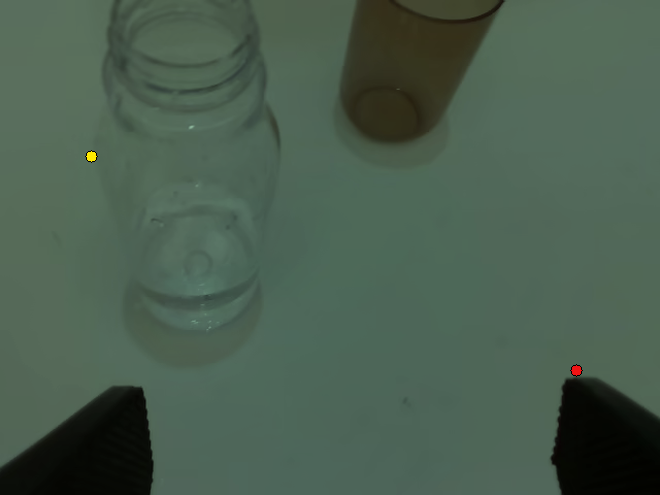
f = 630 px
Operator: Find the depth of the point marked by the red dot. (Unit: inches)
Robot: The range from the camera to the point marked by the red dot is 11.6 inches.
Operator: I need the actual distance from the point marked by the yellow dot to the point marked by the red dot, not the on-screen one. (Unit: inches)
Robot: Between the point marked by the yellow dot and the point marked by the red dot, the distance is 10.3 inches.
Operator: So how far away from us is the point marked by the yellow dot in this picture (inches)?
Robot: The point marked by the yellow dot appears at a camera distance of 12.9 inches.
